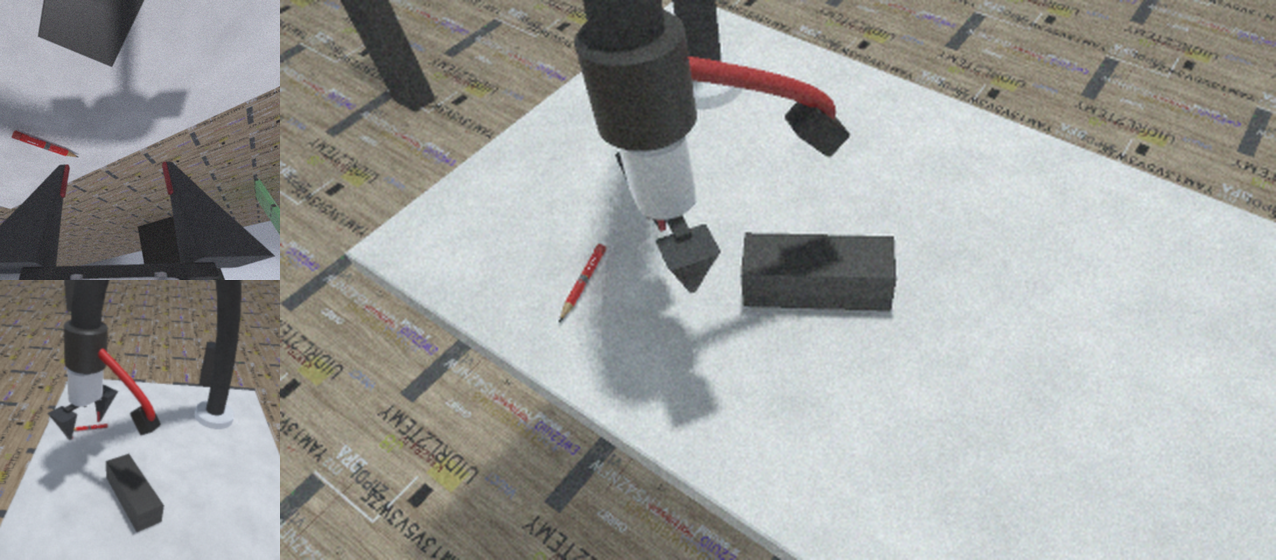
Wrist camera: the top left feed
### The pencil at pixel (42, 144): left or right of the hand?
Left.

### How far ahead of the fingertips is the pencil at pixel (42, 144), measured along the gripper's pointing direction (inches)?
Approx. 2.9 inches.

